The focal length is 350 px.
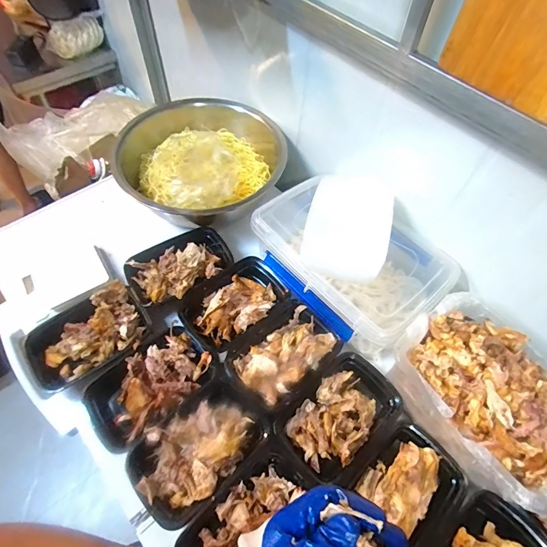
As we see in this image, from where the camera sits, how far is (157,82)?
130.3 cm

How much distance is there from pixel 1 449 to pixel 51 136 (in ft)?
4.229

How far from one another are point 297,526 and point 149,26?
140.7cm

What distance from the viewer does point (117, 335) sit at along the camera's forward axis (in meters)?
0.678

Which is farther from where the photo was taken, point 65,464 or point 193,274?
point 65,464

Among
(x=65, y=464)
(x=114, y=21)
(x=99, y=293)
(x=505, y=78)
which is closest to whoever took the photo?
(x=505, y=78)

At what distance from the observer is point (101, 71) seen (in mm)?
1758

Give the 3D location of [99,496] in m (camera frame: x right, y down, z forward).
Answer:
(-0.675, 0.865, 1.375)

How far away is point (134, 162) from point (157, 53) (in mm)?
586

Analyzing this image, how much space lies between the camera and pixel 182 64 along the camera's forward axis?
1229 millimetres

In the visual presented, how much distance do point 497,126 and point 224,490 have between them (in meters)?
0.661

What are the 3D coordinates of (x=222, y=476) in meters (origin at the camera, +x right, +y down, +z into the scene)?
(-0.080, 0.315, 0.551)

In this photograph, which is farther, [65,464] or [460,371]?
[65,464]

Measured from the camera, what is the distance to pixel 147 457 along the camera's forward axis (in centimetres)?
57.2

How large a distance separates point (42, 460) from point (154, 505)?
49.54 inches

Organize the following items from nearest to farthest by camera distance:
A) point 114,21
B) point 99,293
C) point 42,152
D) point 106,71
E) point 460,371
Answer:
point 460,371 → point 99,293 → point 42,152 → point 114,21 → point 106,71

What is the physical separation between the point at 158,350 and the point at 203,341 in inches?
3.46

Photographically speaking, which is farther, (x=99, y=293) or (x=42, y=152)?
(x=42, y=152)

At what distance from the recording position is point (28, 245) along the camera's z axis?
872 millimetres

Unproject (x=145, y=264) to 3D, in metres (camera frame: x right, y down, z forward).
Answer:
(-0.277, -0.018, 0.765)

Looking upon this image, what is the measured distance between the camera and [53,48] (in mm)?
1489

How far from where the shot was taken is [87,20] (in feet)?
5.109

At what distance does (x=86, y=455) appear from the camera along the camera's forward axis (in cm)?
145.4
